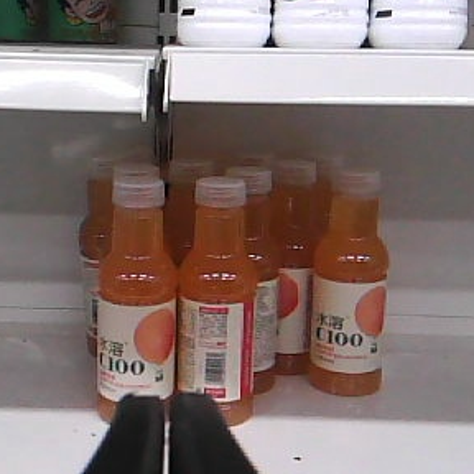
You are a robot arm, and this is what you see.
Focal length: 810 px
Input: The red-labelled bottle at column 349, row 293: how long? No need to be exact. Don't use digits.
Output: nineteen centimetres
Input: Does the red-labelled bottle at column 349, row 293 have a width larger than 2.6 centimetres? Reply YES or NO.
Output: YES
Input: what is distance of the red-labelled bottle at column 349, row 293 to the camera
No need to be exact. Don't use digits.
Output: sixty-nine centimetres
